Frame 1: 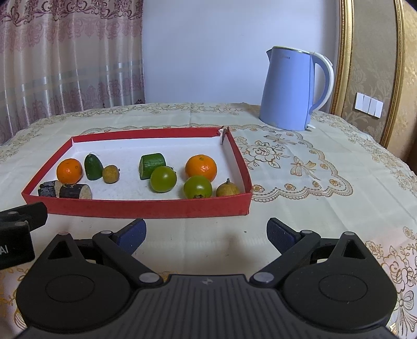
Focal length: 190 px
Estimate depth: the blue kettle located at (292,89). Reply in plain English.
In this image, the depth of the blue kettle located at (292,89) is roughly 44.0 cm.
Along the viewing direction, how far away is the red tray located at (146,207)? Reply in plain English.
In this image, the depth of the red tray located at (146,207) is roughly 19.7 cm.
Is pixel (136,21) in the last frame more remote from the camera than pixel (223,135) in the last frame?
yes
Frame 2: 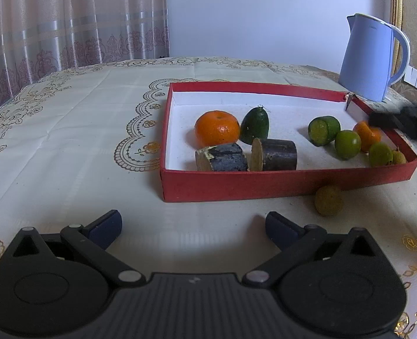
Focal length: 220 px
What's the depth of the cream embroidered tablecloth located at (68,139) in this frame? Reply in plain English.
As far as I can tell, the cream embroidered tablecloth located at (68,139) is 22.7 cm from the camera.
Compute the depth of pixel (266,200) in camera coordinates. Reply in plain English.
From where the picture was taken, pixel (266,200) is about 17.2 cm away.
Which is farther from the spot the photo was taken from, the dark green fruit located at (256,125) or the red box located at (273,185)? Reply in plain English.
When the dark green fruit located at (256,125) and the red box located at (273,185) are compared by camera distance, the farther is the dark green fruit.
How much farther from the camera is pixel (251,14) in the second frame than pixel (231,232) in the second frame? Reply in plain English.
With pixel (231,232) in the second frame set to zero depth, pixel (251,14) in the second frame sits at 76.6 cm.
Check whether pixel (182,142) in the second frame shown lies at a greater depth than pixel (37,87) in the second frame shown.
no
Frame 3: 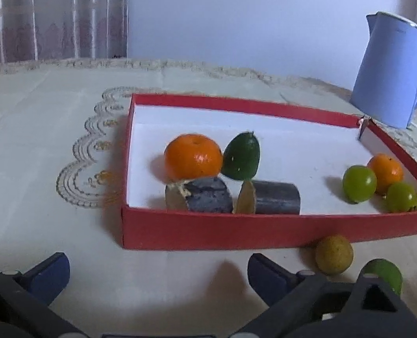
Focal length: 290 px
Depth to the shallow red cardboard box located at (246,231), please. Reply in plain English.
The z-distance from the camera to the shallow red cardboard box located at (246,231) is 16.6 cm.
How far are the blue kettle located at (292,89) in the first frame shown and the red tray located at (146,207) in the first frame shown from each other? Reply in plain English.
The actual distance between the blue kettle located at (292,89) in the first frame shown and the red tray located at (146,207) in the first frame shown is close to 45.4 cm.
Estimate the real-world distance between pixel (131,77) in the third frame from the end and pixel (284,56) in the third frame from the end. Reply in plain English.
The vector from pixel (131,77) in the third frame from the end to pixel (284,56) in the third frame from the end has a length of 112.1 cm.
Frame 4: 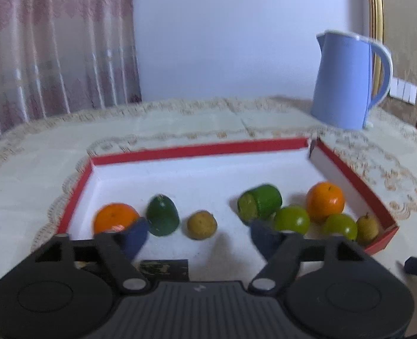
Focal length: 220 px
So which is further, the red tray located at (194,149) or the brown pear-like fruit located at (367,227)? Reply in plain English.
Of the red tray located at (194,149) and the brown pear-like fruit located at (367,227), the more distant from the viewpoint is the red tray.
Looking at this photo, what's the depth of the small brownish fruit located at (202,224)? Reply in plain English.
The camera is separated from the small brownish fruit located at (202,224) by 18.2 cm.
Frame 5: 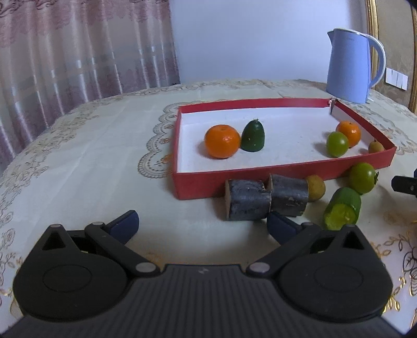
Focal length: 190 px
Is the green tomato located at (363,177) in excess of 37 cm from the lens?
no
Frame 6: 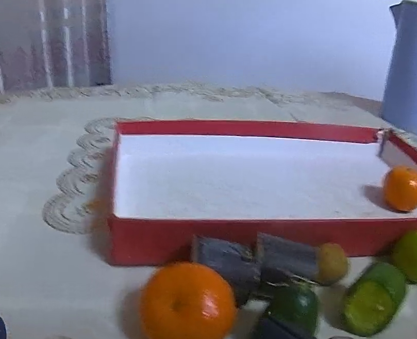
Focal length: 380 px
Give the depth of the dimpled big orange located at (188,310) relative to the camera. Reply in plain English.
The depth of the dimpled big orange located at (188,310) is 15.4 cm.
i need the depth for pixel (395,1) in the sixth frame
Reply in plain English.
The camera depth at pixel (395,1) in the sixth frame is 104.1 cm.
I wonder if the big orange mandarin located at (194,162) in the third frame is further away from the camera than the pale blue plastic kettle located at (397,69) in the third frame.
no
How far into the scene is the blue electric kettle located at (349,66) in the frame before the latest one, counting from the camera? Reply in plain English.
The depth of the blue electric kettle located at (349,66) in the frame before the latest one is 39.2 cm.
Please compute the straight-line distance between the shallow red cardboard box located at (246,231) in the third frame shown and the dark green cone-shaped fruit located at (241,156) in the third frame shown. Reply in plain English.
The dark green cone-shaped fruit located at (241,156) in the third frame shown lies at a distance from the shallow red cardboard box located at (246,231) in the third frame shown of about 7.9 cm.
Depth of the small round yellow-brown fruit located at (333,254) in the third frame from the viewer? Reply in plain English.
Looking through the camera, the small round yellow-brown fruit located at (333,254) in the third frame is about 16.5 cm away.
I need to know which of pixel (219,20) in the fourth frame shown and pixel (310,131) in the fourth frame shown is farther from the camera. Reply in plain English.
Comparing how far pixel (219,20) in the fourth frame shown and pixel (310,131) in the fourth frame shown are from the camera, the farther is pixel (219,20) in the fourth frame shown.
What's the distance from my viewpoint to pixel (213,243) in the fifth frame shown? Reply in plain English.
The estimated depth of pixel (213,243) in the fifth frame shown from the camera is 14.5 cm.
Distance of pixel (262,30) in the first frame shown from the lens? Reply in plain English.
Pixel (262,30) in the first frame shown lies at roughly 83.0 cm from the camera.
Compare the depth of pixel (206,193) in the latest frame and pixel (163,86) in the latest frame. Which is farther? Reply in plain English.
Of pixel (206,193) in the latest frame and pixel (163,86) in the latest frame, the one with the larger depth is pixel (163,86) in the latest frame.
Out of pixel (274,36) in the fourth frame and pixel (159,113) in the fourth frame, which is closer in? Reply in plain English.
For pixel (274,36) in the fourth frame versus pixel (159,113) in the fourth frame, closer to the camera is pixel (159,113) in the fourth frame.
